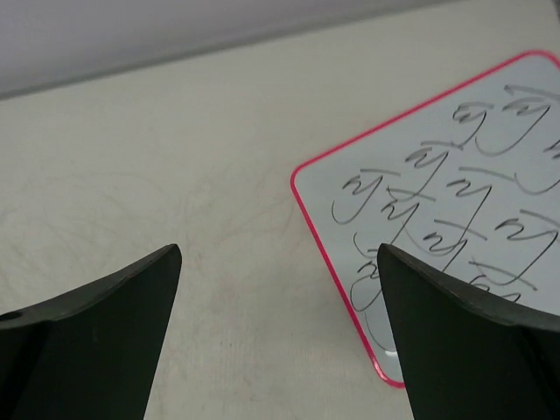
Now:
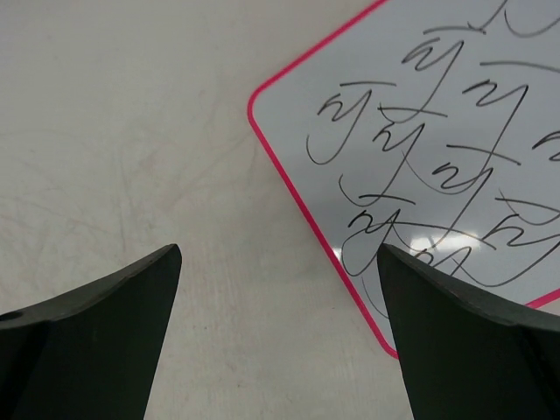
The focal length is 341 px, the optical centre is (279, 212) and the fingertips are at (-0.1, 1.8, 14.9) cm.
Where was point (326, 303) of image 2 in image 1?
[334, 332]
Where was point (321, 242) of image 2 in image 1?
[335, 281]
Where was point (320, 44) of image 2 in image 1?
[349, 141]
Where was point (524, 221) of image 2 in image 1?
[490, 281]
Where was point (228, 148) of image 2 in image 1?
[272, 204]
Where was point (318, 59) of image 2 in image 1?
[346, 151]
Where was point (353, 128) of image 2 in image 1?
[367, 200]
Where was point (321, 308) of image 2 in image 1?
[330, 336]
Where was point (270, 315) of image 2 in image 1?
[287, 338]
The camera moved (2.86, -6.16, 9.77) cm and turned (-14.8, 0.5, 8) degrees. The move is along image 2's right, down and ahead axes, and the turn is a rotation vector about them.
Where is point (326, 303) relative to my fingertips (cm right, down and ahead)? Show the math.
Match in image 1: (334, 332)
Lens distortion: small
Without the rotation = (334, 332) rotated by (14.8, -0.5, -8) degrees = (338, 232)
Shift in y = 232 - 303 = -71 px
Pixels from centre = 232 - 212 = 20 px
Depth = (focal length * move down - pixels from centre * move ahead) / shift = (341 * (-6.16) - 20 * 9.77) / (-71) = (-2100.56 - 195.4) / (-71) = -2295.96 / (-71) = 32.3 cm
Right of the camera = (x - centre x) * depth / focal length = (326 - 279) * 32.3 / 341 = 4.5 cm
Down from the camera = (y - centre y) * depth / focal length = (303 - 212) * 32.3 / 341 = 8.6 cm
From the fingertips = (right, down, depth) - fingertips = (4.5, 8.6, 32.3) - (-0.1, 1.8, 14.9) = (4.6, 6.8, 17.4) cm
Between the fingers? no
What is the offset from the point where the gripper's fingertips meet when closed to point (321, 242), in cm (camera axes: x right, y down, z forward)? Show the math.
Match in image 1: (335, 281)
Lens distortion: small
Without the rotation = (335, 281) rotated by (14.8, -0.5, -8) degrees = (334, 184)
Shift in y = 184 - 242 = -58 px
Pixels from centre = 184 - 212 = -28 px
Depth = (focal length * move down - pixels from centre * move ahead) / shift = (341 * (-6.16) - (-28) * 9.77) / (-58) = (-2100.56 - (-273.56)) / (-58) = -1827 / (-58) = 31.5 cm
Right of the camera = (x - centre x) * depth / focal length = (321 - 279) * 31.5 / 341 = 3.9 cm
Down from the camera = (y - centre y) * depth / focal length = (242 - 212) * 31.5 / 341 = 2.8 cm
From the fingertips = (right, down, depth) - fingertips = (3.9, 2.8, 31.5) - (-0.1, 1.8, 14.9) = (4.0, 1.0, 16.6) cm
Between the fingers? no
